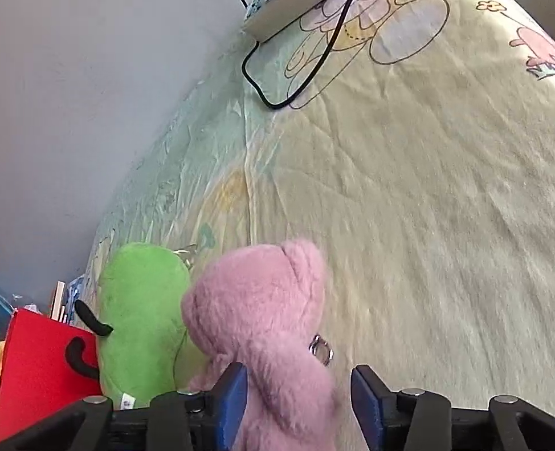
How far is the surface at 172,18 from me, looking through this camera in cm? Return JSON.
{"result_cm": 55.3}
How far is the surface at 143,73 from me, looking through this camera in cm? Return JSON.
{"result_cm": 61.8}
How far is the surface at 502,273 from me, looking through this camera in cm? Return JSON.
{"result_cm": 13.8}
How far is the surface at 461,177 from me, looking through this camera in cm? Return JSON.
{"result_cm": 17.2}
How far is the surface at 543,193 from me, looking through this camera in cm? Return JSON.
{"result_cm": 13.6}
